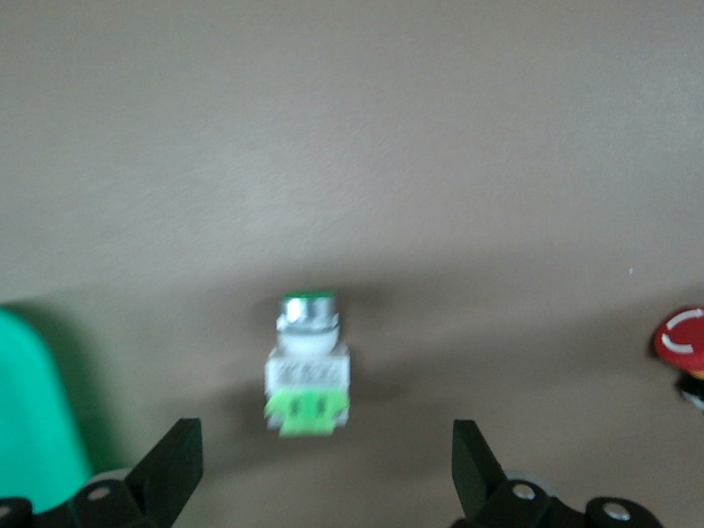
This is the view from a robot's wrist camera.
**If the camera pans steadily, which direction, left or right, keeps the red cap seen at 682,339 in view the longest?**
right

**To widen the gap between the red cap seen at 682,339 and the green button seen at 308,376 by moving only the red cap seen at 682,339, should it be shoved right or left in the image?**
right

